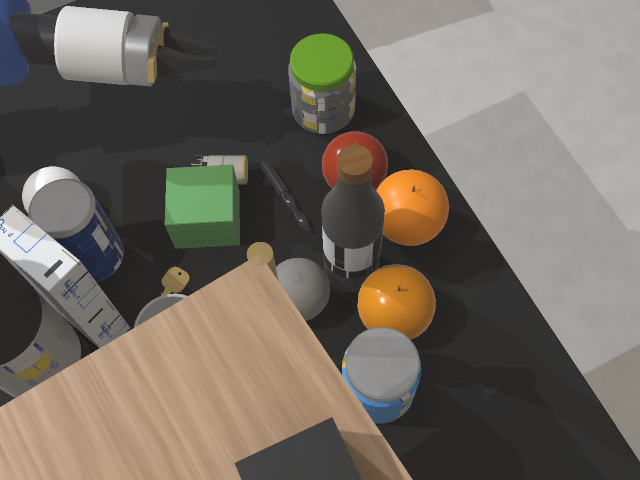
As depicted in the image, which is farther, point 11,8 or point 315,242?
point 315,242

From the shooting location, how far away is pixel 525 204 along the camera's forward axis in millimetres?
1874

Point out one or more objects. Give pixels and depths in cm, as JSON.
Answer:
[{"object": "bottle", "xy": [352, 222], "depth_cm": 72.4}]

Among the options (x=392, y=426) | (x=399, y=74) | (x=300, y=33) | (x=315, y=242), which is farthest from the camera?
(x=399, y=74)

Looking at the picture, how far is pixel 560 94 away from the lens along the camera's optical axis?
2.002 meters

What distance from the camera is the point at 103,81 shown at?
81.1 cm

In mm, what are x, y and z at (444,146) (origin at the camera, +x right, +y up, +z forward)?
(305, 229, 1946)

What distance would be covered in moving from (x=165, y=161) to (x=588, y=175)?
4.171 feet

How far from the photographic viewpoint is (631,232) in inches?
72.34

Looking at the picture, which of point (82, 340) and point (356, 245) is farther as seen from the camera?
point (82, 340)

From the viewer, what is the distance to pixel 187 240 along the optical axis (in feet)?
2.859

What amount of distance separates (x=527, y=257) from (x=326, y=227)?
3.829ft

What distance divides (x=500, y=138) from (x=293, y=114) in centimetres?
111.3

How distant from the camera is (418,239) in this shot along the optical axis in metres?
0.841

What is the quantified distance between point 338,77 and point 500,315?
12.21 inches

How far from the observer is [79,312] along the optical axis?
741mm

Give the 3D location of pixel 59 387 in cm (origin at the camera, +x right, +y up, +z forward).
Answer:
(-16.8, -9.5, 51.1)

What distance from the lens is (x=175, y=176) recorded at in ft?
2.815
